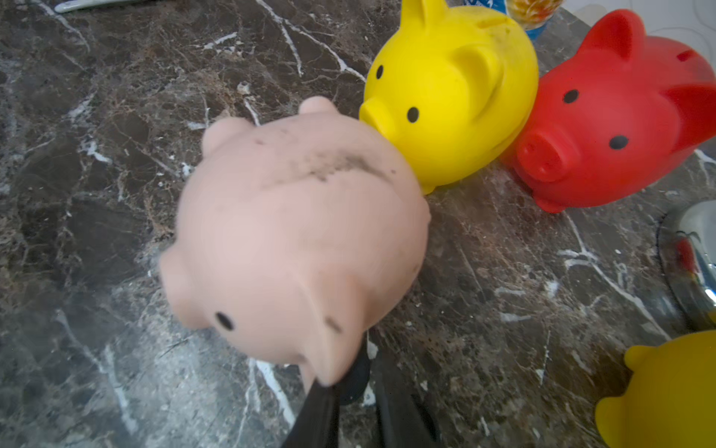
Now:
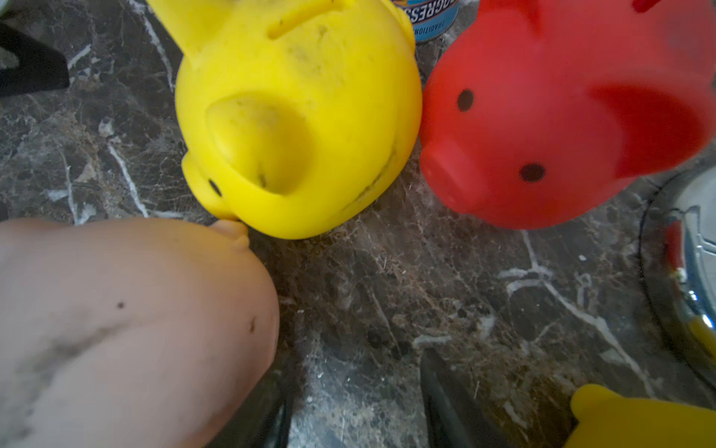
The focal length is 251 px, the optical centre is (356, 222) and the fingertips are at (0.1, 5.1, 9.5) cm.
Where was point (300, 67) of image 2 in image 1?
[497, 45]
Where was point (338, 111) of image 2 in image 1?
[512, 77]
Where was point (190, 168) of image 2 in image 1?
[376, 106]
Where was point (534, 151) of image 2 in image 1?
[621, 127]
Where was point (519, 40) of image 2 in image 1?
[612, 63]
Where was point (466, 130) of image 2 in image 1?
[569, 115]
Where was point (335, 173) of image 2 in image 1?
[498, 117]
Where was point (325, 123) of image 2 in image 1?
[506, 81]
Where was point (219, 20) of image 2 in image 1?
[445, 11]
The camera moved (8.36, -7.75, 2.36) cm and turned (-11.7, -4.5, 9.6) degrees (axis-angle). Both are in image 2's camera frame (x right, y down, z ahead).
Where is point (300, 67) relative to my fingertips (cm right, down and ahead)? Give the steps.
Match in image 1: (497, 45)
Lens distortion: small
Without the rotation = (497, 45) rotated by (11.7, 4.5, -9.6) degrees = (513, -90)
Parallax in x = 513 - 300 = 213 px
Pixels from centre = 513 - 356 = 157 px
Depth = (focal length * move right - pixels from centre * move ahead) / parallax = (251 * 8.36 - 157 * 2.36) / 213 = (2098.36 - 370.52) / 213 = 1727.84 / 213 = 8.1 cm
Right of the camera ≈ -1.8 cm
Down from the camera ≈ -4.7 cm
From the fingertips = (right, down, depth) - fingertips = (-1.8, -4.7, 8.1) - (0.1, 5.1, 9.5) = (-1.9, -9.8, -1.4) cm
Between the fingers? no
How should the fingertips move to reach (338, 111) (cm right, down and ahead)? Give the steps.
Match in image 1: (512, 77)
Lens distortion: small
Without the rotation = (512, 77) rotated by (11.7, 4.5, -9.6) degrees = (534, -47)
Parallax in x = 534 - 338 = 196 px
Pixels from centre = 534 - 356 = 178 px
Depth = (focal length * move right - pixels from centre * move ahead) / parallax = (251 * 8.36 - 178 * 2.36) / 196 = (2098.36 - 420.08) / 196 = 1678.28 / 196 = 8.6 cm
Right of the camera ≈ -0.6 cm
Down from the camera ≈ -3.6 cm
From the fingertips = (right, down, depth) - fingertips = (-0.6, -3.6, 8.6) - (0.1, 5.1, 9.5) = (-0.7, -8.7, -0.9) cm
Between the fingers? no
